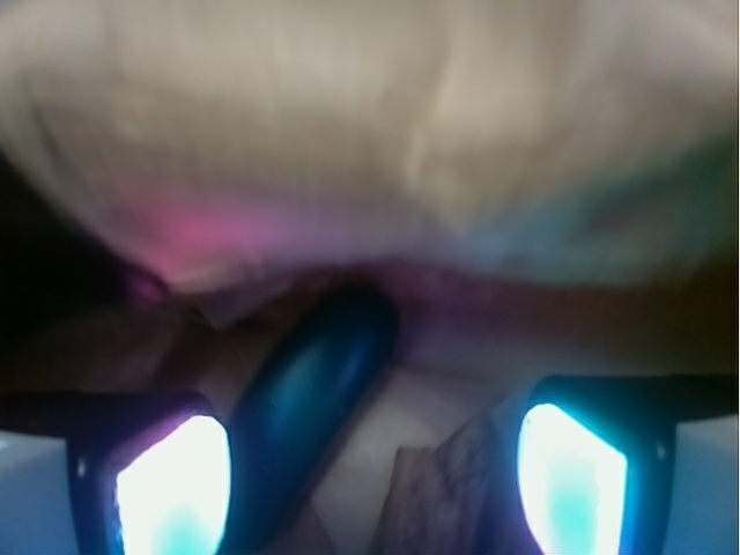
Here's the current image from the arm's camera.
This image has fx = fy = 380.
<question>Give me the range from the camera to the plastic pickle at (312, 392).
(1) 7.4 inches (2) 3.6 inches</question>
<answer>2</answer>
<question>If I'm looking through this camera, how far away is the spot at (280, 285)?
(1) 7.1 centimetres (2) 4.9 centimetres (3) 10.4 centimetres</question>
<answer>3</answer>
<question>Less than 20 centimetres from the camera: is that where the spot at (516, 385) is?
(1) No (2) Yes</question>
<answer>2</answer>
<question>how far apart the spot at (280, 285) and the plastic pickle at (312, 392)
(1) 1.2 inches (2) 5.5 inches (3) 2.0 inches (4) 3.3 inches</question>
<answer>1</answer>
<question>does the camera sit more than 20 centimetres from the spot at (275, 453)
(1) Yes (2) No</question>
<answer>2</answer>
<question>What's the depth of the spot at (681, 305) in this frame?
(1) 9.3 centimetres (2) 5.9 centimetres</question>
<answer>1</answer>
